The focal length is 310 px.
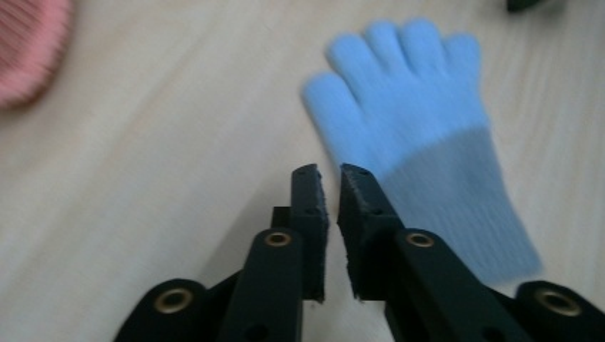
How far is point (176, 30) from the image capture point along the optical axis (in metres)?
0.152

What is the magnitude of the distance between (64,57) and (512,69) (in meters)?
0.224

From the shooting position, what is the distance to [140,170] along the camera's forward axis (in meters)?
0.125

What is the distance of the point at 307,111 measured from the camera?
0.468 feet

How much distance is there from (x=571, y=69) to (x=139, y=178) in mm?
227

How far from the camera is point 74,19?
0.489ft

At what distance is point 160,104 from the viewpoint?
0.137m

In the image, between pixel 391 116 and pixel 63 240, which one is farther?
pixel 391 116

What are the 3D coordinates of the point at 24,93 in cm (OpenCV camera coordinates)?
(-10.7, -3.0, 11.9)

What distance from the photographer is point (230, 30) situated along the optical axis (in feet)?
0.509

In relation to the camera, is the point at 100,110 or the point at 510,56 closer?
the point at 100,110

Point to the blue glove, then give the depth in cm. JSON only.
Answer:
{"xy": [420, 136], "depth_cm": 14.1}

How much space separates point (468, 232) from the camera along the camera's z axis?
129 millimetres

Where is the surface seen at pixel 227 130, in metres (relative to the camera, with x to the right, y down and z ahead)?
(-0.032, -0.018, 0.136)

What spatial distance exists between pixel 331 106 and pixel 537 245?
0.107 meters

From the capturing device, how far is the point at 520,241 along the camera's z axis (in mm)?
130

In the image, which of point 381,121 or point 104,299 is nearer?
point 104,299

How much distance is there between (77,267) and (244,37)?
0.402 feet
